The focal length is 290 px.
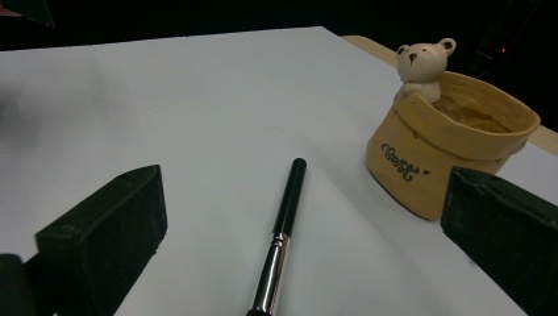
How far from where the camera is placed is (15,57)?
33.2cm

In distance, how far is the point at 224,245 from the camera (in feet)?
0.56

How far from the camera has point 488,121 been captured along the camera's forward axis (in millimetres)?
194

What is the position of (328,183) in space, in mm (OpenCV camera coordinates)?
(38, 20, 218)

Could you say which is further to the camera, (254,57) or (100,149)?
(254,57)

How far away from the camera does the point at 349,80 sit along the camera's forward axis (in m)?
0.36

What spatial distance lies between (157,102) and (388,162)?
224 mm

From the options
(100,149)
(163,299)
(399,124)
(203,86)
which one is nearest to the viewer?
(163,299)

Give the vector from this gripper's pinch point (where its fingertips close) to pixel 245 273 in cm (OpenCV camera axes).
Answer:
(-2.7, 5.8, 4.7)

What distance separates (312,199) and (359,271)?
0.06 meters

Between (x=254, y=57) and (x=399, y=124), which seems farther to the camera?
(x=254, y=57)

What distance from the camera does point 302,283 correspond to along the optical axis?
0.16 metres

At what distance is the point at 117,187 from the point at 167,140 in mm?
185

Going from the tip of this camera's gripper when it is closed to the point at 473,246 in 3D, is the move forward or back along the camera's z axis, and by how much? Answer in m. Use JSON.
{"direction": "back", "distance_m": 0.034}

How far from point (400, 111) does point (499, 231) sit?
126 millimetres

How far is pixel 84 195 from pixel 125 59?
0.737ft

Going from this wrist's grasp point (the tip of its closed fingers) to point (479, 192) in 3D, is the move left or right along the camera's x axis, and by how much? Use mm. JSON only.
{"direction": "right", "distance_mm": 45}

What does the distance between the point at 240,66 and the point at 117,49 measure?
0.16 meters

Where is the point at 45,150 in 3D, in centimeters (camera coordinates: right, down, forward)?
(-18.1, -0.5, 22.0)

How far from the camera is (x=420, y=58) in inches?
6.50

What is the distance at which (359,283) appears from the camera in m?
0.16

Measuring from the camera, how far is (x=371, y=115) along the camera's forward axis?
30.0 centimetres

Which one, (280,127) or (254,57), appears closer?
(280,127)

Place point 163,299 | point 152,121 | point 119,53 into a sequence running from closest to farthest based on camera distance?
point 163,299, point 152,121, point 119,53

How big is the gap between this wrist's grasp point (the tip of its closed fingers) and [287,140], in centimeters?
14.5

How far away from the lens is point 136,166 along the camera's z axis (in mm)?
215

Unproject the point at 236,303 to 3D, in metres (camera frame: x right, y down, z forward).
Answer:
(-0.022, 0.075, 0.147)
